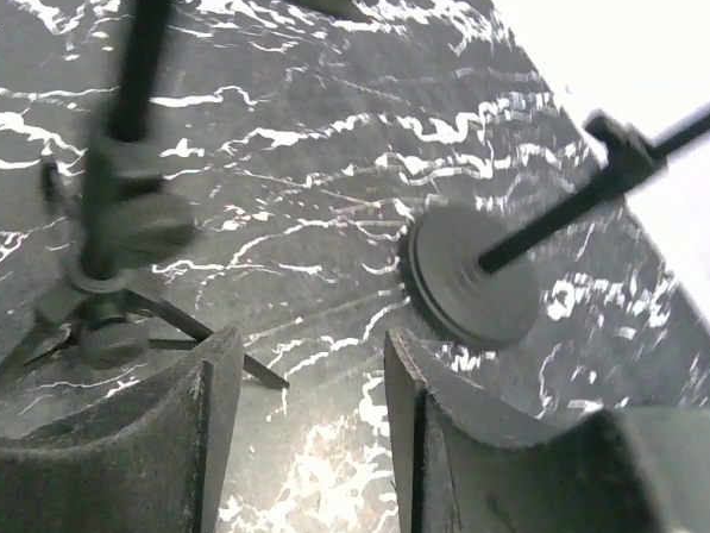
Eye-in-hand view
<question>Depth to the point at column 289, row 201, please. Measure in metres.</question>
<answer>The depth is 0.330 m.</answer>
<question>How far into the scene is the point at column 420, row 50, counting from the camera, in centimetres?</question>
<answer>It's about 48.1 cm away.</answer>
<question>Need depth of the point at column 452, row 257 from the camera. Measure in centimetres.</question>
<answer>Around 35.1 cm.</answer>
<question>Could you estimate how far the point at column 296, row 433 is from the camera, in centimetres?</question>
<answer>Approximately 26.4 cm.</answer>
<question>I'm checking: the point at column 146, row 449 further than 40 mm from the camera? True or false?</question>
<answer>True</answer>
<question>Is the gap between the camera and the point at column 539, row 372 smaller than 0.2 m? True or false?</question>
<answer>False</answer>
